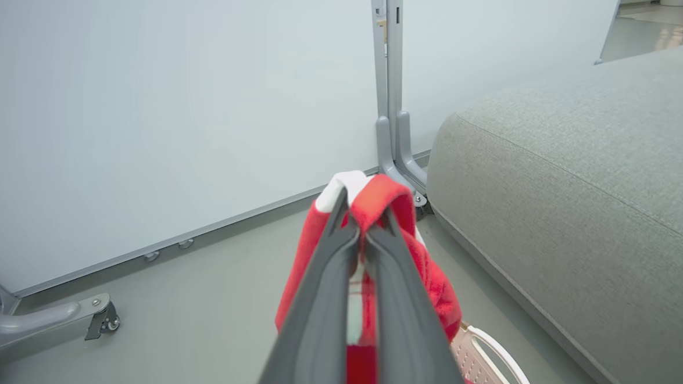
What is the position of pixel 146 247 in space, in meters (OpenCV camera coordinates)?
(-0.469, 0.135, 0.700)

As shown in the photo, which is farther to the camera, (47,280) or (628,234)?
(47,280)

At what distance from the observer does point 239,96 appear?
599 millimetres

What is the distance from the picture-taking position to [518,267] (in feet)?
1.450

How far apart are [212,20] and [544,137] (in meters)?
0.597

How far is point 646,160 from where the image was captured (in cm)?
31.6

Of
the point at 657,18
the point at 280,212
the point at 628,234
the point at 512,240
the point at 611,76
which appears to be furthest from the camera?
the point at 657,18

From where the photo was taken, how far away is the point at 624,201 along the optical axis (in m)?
0.303

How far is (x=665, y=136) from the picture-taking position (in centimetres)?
33.4

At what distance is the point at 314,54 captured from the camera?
61.4cm

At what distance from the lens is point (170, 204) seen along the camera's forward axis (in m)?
0.666

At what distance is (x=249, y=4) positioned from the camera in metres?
0.517

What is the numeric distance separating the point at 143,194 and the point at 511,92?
79.2 cm

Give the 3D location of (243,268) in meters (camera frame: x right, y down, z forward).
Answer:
(-0.238, 0.186, 0.710)

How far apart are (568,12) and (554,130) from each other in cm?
76.8

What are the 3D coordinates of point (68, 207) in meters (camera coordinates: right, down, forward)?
(-0.556, 0.031, 0.580)

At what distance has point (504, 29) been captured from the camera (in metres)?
0.771

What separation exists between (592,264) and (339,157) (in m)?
0.581

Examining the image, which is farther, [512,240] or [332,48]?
[332,48]

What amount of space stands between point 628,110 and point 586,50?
2.746 ft

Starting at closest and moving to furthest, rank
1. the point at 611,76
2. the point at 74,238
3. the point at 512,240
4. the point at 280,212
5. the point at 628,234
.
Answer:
the point at 628,234
the point at 512,240
the point at 611,76
the point at 74,238
the point at 280,212

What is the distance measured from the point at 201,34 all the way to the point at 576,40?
1.178 meters
